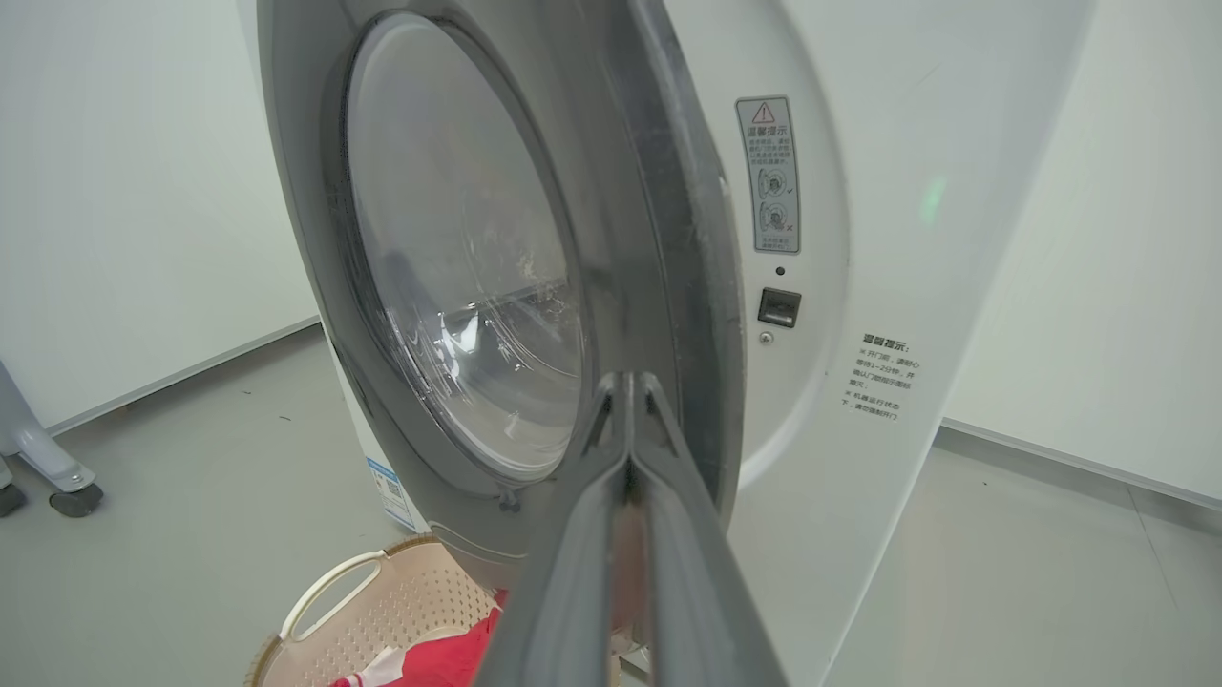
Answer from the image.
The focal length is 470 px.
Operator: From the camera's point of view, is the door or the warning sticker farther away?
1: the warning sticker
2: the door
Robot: 1: the warning sticker
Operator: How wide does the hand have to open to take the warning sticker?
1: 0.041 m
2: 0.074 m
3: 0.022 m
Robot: 3: 0.022 m
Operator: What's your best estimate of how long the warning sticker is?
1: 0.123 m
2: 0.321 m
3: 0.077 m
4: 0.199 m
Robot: 3: 0.077 m
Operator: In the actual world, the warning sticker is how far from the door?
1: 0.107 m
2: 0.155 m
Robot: 2: 0.155 m
